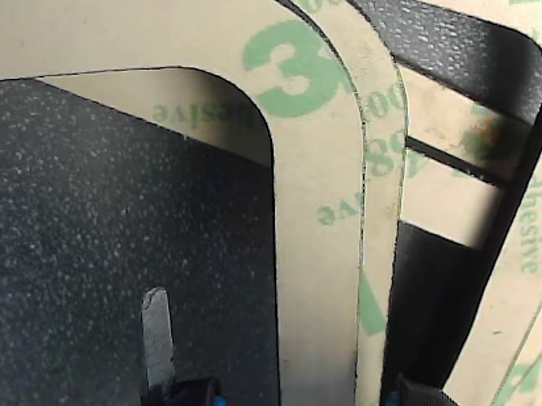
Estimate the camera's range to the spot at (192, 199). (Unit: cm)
14.7 cm.
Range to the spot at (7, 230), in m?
0.147 m.
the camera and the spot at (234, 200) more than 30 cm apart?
No.
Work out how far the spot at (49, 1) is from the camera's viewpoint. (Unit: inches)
3.8 in.
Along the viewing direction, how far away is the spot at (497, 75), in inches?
5.4 in.
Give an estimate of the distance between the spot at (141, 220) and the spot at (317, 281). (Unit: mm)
43 mm.
